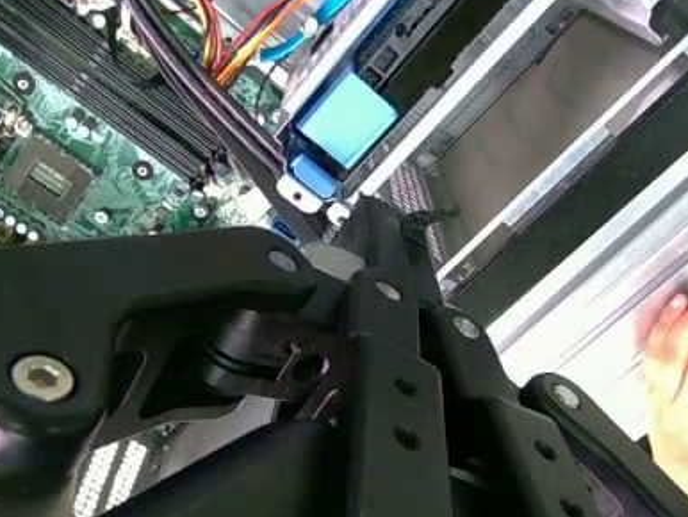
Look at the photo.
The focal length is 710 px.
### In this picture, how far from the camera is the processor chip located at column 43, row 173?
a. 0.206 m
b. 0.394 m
b

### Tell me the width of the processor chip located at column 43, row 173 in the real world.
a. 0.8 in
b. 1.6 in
b

